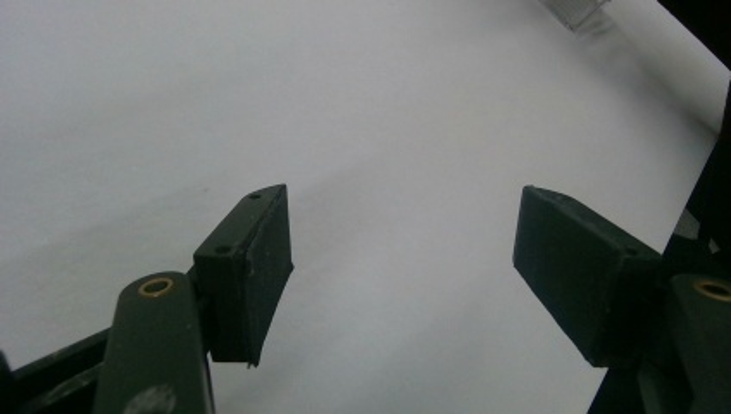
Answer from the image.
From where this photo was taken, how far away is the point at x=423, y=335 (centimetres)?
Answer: About 16.5 cm from the camera.
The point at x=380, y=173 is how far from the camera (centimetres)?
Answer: Its depth is about 19.3 cm.
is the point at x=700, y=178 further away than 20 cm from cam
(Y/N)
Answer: Y.
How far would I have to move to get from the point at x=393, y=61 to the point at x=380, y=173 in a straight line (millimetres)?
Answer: It comes to 85 mm.
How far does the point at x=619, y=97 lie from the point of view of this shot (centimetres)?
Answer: It's about 32.6 cm away.
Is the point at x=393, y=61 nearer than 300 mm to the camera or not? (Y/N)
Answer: Y.
